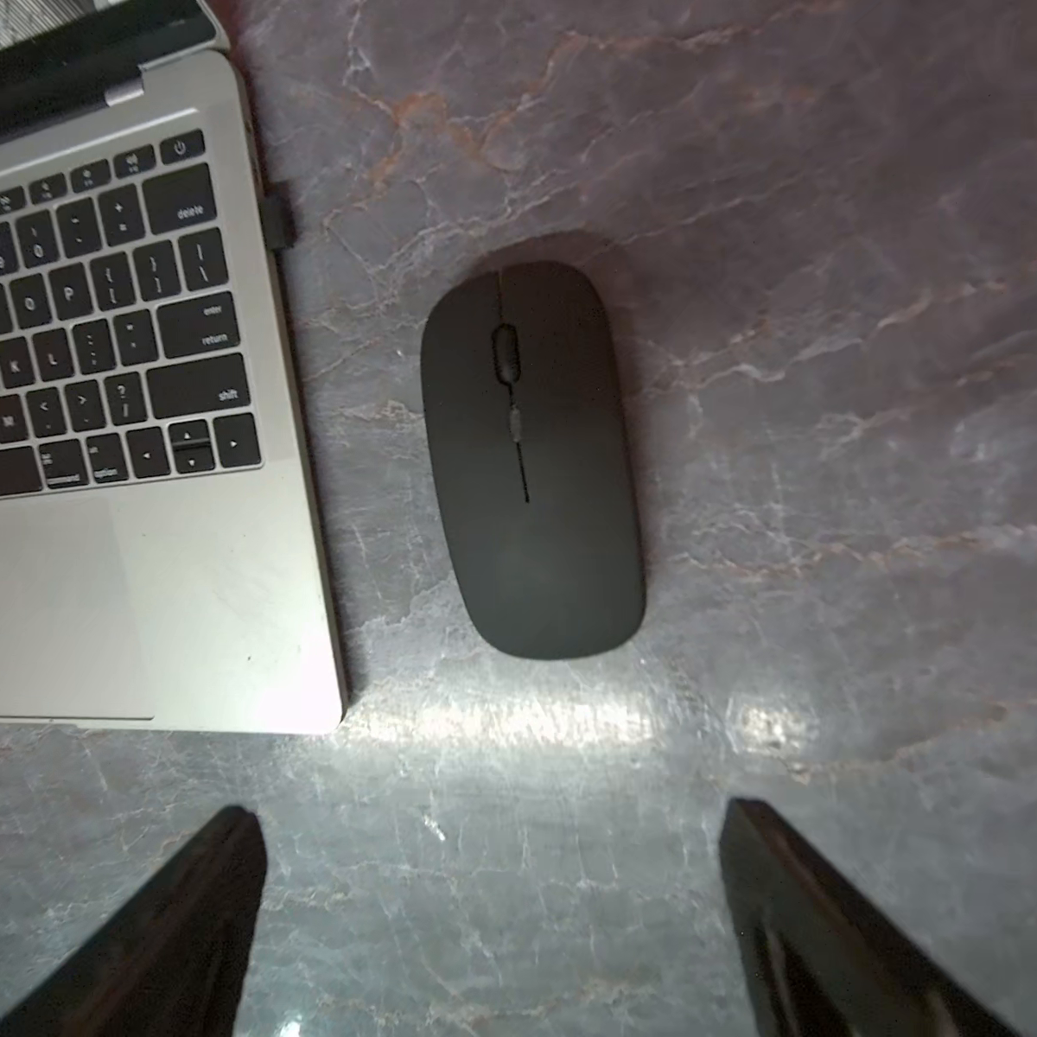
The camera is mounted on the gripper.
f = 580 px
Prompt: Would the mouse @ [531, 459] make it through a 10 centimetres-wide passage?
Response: yep

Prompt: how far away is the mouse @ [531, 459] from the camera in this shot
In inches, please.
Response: 6.5 inches

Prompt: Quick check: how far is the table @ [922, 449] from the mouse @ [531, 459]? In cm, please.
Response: 10.6 centimetres

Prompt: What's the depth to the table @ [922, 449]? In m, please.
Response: 0.158 metres

